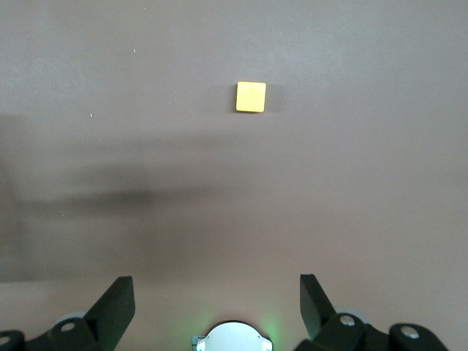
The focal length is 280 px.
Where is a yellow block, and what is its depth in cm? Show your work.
Position in the image: (251, 91)
Opposite edges: (250, 111), (252, 81)
Apparent size = √((252 - 250)² + (111 - 81)²) = 30 px
Actual size ≈ 5.2 cm
Distance from the camera = focal length · actual size / apparent size = 280 · 5.2 / 30 = 48.5 cm
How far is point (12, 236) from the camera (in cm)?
64.6
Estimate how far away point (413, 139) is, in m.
0.564
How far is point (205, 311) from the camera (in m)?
0.693
